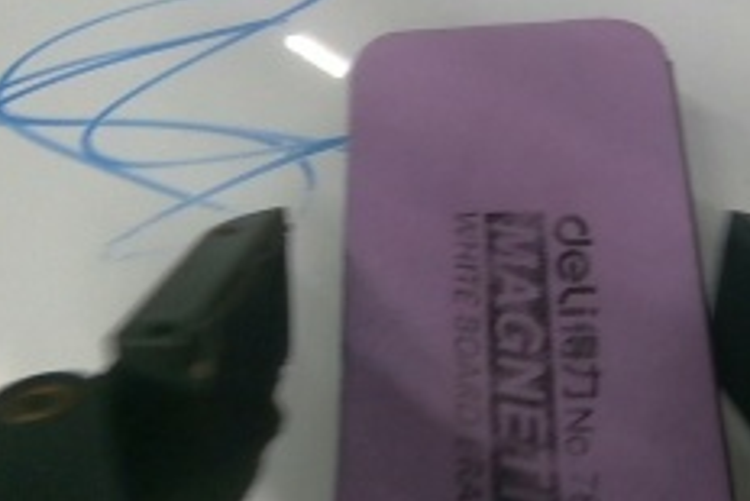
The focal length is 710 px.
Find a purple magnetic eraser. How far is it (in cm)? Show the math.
Location: (535, 492)
Endpoints: (347, 315), (706, 315)
Size in pixels = 706 - 347 = 359 px
Real size ≈ 4.4 cm
Depth = focal length × real size / size in pixels = 710 × 4.4 / 359 = 8.7 cm
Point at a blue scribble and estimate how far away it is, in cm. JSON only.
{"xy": [269, 150], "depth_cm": 14.1}
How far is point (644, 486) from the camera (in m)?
0.08
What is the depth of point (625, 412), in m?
0.08
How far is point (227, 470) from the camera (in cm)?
7.4
